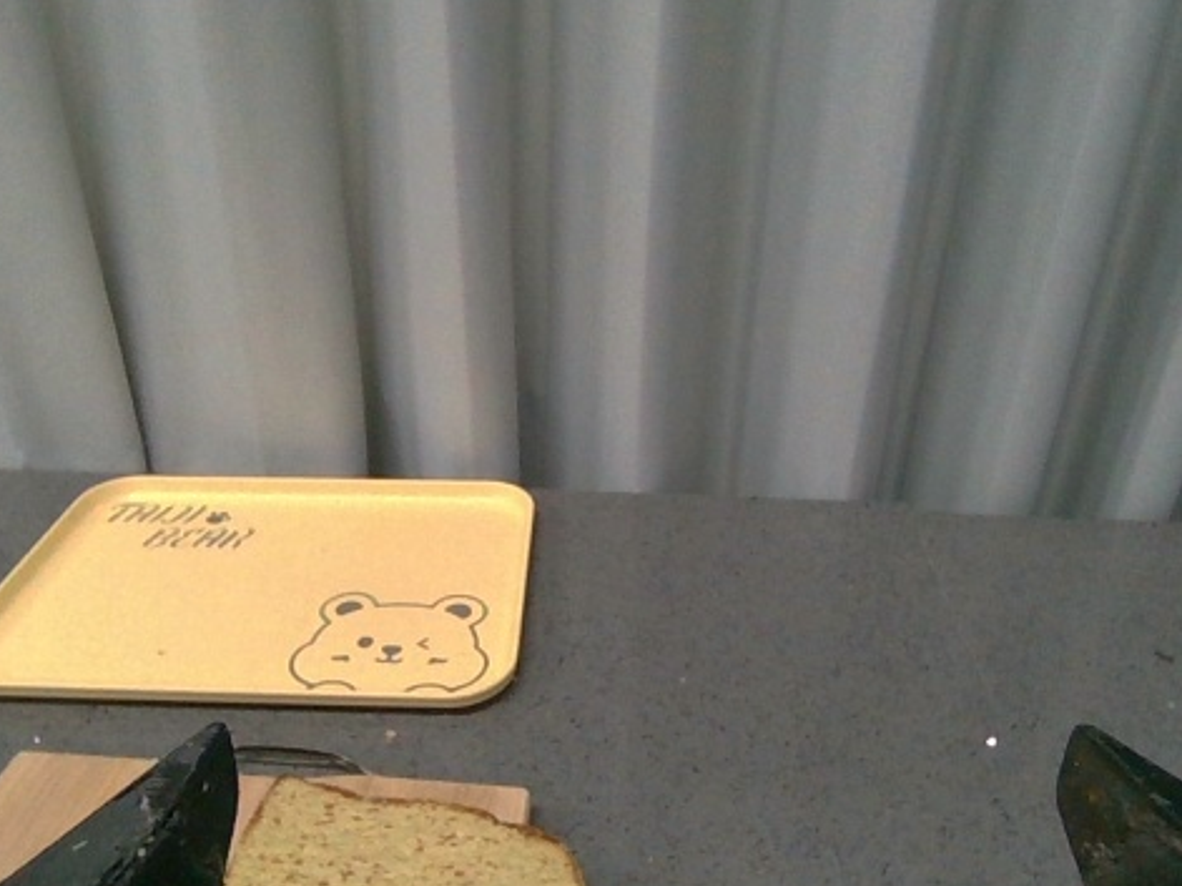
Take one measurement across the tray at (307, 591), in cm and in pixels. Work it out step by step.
Real size ≈ 31.6 cm
Edge pixels: (0, 584), (522, 596)
Size in the image = sqrt((522 - 0)^2 + (596 - 584)^2) = 522 px
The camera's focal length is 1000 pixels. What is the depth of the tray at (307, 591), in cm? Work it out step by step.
Depth = focal length * real size / size in the image = 1000 * 31.6 / 522 = 60.5 cm
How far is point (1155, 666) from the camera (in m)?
0.547
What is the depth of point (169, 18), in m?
0.565
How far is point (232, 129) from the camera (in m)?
0.592
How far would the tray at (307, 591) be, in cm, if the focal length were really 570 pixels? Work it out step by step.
Depth = focal length * real size / size in the image = 570 * 31.6 / 522 = 34.5 cm
